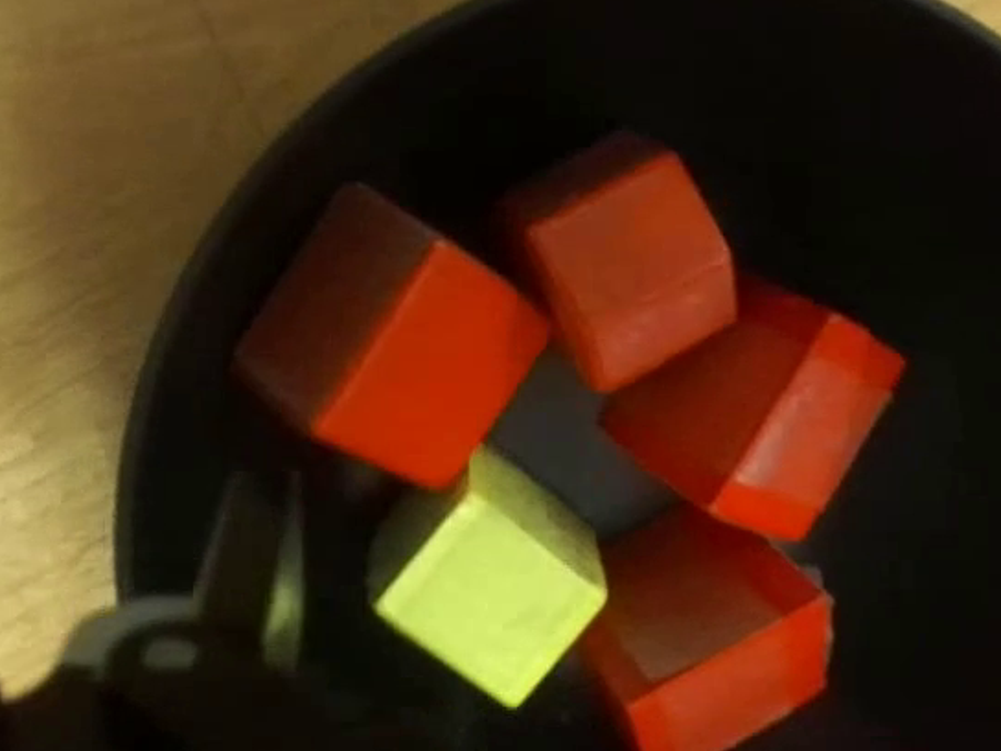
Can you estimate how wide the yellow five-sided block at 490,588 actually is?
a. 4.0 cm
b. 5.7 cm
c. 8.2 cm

a

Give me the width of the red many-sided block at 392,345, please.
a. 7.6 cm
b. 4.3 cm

b

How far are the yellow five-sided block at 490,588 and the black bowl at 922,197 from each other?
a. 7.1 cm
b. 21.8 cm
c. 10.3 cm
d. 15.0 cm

c

